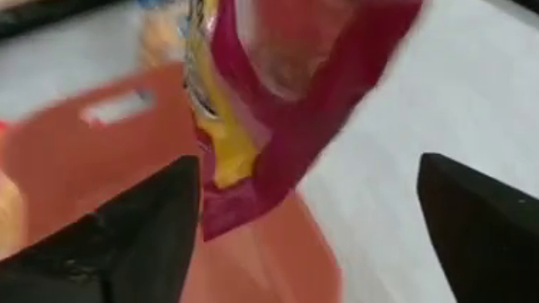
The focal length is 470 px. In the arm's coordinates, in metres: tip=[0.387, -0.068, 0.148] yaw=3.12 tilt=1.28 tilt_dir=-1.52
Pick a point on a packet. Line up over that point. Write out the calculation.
Packet: pixel (290, 3)
Going straight down, the gripper lands at: (308, 171)
Offset right in the image: about 0.004 m
Offset up in the image: about -0.005 m, after correcting for the viewing angle (in raw pixels, the point is above the landing spot)
Image right, in the arm's axes = (cos(yaw), sin(yaw)) = (cos(3.12), sin(3.12)) = (-1.000, 0.022)
Image up, in the arm's axes = (-sin(yaw), cos(yaw)) = (-0.022, -1.000)
Move = offset right * image right + offset up * image up = 0.004 * (-1.000, 0.022) + (-0.005) * (-0.022, -1.000) = (-0.004, 0.005) m
Goal = tip + move = (0.387, -0.068) + (-0.004, 0.005) = (0.383, -0.063) m
Distance to move = sqrt((-0.004)^2 + 0.005^2) = 0.006 m
Lined up before the move (within 0.02 m)? 0.006 < 0.02, so yes
